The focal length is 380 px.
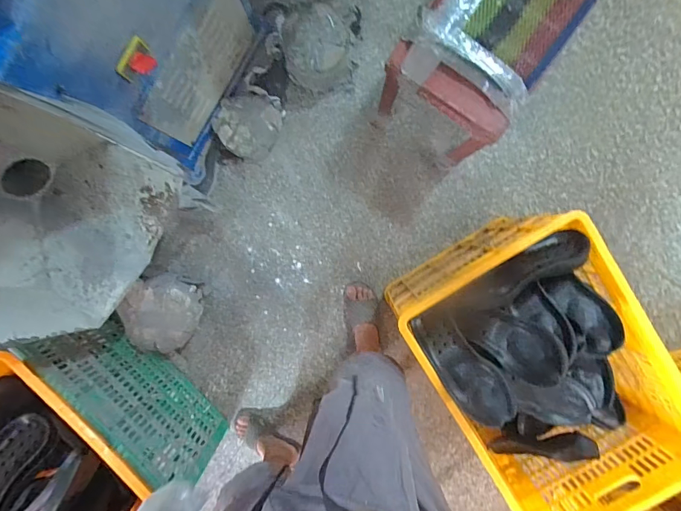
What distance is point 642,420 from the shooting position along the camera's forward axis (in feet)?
3.37

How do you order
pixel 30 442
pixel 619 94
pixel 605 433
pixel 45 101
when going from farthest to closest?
pixel 619 94 → pixel 605 433 → pixel 30 442 → pixel 45 101

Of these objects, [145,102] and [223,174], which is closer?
[145,102]

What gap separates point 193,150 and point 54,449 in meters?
0.89

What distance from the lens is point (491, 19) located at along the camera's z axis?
74.1cm

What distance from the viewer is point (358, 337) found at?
1.20 meters

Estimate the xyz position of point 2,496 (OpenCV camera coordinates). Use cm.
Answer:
(-72.6, 51.9, 81.7)

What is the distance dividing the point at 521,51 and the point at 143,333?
1212 millimetres

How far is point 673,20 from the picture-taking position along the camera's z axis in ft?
3.83

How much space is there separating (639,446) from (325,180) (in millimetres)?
1140

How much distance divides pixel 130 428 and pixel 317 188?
34.01 inches

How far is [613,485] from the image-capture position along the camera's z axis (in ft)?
3.12

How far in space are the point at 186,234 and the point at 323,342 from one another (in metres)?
0.59

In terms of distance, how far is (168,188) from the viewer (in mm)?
856

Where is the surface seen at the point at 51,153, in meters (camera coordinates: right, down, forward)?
(-0.668, -0.237, 0.879)

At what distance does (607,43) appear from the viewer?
117.6 centimetres

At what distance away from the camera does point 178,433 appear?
1.10 m

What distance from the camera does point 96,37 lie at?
61.9cm

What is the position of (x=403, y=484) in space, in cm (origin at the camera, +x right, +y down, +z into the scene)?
(8.0, 28.8, 47.9)

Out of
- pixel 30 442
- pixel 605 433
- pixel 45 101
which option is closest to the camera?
pixel 45 101

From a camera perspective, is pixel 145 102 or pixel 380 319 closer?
pixel 145 102

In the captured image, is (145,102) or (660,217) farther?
(660,217)

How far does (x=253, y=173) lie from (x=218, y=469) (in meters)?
1.03
